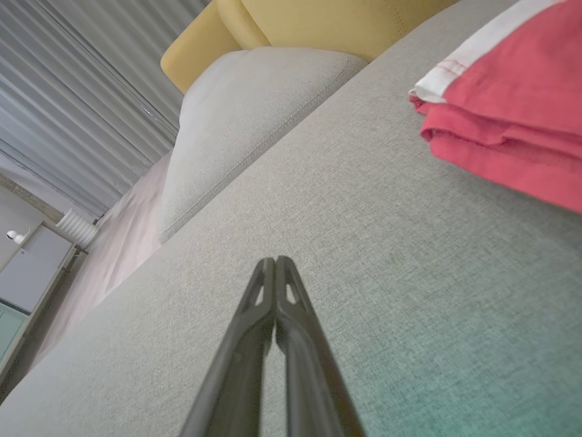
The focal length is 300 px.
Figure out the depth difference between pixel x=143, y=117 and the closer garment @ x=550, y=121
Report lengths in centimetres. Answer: 323.2 cm
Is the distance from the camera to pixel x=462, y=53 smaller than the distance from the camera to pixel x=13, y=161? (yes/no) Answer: yes
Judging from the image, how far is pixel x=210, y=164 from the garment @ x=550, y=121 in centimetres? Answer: 57.1 cm
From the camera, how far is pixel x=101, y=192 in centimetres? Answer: 357.0 cm
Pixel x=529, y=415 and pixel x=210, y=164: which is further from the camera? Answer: pixel x=210, y=164
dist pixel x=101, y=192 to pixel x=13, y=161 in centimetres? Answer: 92.8 cm
